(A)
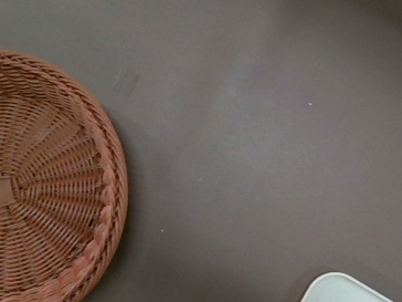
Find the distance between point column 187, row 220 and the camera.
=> 0.490 metres
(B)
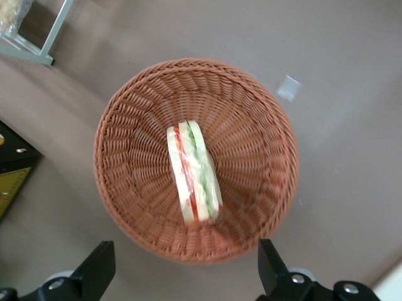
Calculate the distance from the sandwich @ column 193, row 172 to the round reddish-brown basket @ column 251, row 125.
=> 0.126 metres
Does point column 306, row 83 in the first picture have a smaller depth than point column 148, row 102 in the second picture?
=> no
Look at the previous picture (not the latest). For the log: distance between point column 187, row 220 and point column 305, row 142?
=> 0.162 metres
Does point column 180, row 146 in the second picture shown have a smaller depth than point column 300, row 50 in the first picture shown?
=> yes
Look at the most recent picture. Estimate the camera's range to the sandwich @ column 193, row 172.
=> 0.306 metres
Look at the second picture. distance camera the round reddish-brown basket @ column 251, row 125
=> 0.369 metres
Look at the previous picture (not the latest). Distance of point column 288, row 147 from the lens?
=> 0.489 metres
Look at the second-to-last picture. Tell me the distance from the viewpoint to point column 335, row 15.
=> 0.501 metres
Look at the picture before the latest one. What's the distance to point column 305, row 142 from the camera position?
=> 0.488 metres
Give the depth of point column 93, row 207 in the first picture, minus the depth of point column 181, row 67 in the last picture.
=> 0.165 metres
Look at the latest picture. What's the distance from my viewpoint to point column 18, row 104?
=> 0.431 metres
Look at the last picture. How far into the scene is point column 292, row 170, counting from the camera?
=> 0.323 metres
